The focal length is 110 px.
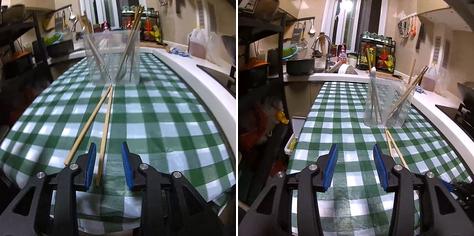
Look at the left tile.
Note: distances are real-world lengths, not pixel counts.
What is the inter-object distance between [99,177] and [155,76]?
34.1 centimetres

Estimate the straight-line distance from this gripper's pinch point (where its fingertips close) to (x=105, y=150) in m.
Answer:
0.028

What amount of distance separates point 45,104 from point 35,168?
0.193 m

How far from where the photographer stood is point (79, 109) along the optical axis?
230 millimetres

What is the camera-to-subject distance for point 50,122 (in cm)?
20.5

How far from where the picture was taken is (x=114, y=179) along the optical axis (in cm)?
12.1

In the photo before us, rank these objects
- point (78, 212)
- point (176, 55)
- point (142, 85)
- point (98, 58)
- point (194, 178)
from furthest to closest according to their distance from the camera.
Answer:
1. point (176, 55)
2. point (142, 85)
3. point (98, 58)
4. point (194, 178)
5. point (78, 212)

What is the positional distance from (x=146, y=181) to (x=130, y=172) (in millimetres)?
15

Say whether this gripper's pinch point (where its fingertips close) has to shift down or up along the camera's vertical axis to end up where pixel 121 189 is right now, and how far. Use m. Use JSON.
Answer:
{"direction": "down", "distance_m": 0.046}

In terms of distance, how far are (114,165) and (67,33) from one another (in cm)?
148.1

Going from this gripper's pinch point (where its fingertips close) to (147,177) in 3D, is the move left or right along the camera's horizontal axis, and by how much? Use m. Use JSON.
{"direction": "right", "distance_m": 0.031}

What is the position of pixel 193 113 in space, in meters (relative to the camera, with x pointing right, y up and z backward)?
(0.164, 0.011, -0.202)

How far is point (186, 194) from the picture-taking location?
0.051 m

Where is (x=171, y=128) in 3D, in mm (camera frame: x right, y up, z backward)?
(94, -18, -177)

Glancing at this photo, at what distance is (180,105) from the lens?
0.734 ft

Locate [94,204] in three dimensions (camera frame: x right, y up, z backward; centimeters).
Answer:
(-2.5, -9.8, -9.6)

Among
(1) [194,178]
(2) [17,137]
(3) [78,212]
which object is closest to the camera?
(3) [78,212]

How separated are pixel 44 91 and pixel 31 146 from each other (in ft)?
0.806

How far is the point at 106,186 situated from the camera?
0.114m

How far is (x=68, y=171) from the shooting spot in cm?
6.8

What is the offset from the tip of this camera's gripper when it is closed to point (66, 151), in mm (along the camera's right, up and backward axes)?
(-68, -14, -23)

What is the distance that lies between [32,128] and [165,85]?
0.364 m

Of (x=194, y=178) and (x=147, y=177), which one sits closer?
(x=147, y=177)

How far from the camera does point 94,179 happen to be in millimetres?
121

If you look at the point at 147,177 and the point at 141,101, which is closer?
the point at 147,177

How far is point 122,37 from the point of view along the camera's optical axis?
218 mm
